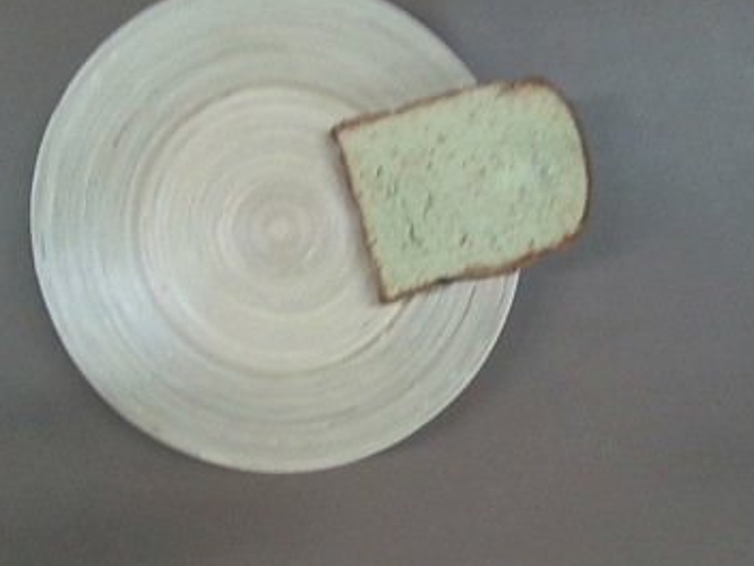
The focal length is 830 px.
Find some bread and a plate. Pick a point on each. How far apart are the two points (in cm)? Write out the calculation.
Bread: at (468, 181), depth ≈ 49.7 cm
Plate: at (204, 273), depth ≈ 54.4 cm
Gap in the image plane ≈ 17.4 cm
Depth gap = 54.4 − 49.7 = 4.7 cm
Straight-line distance = √(gap in the image plane² + depth gap²) = √(17.4² + 4.7²) = 18.0 cm
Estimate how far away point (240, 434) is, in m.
0.540
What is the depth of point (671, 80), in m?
0.541
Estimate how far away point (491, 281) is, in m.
0.525
